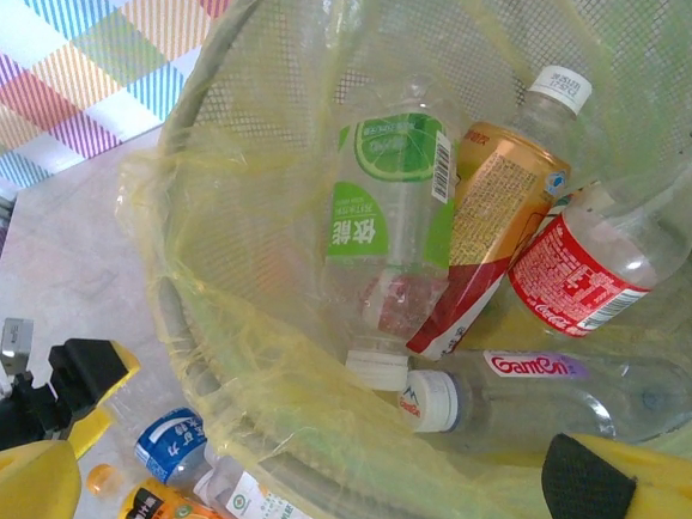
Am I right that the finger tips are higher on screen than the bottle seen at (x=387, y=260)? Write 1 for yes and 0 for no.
0.
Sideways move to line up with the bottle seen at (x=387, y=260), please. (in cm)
3.8 cm right.
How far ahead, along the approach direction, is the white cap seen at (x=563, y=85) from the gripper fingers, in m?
0.212 m.
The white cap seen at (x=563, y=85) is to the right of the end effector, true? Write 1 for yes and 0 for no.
1
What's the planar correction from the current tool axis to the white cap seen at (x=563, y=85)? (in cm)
14.1 cm right; 5.8 cm up.
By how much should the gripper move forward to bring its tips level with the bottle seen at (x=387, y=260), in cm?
14.3 cm.
